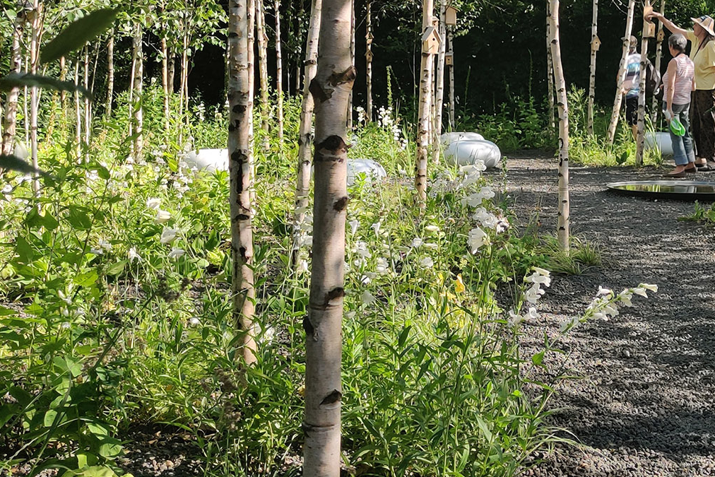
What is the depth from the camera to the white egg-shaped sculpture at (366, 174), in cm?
599.2
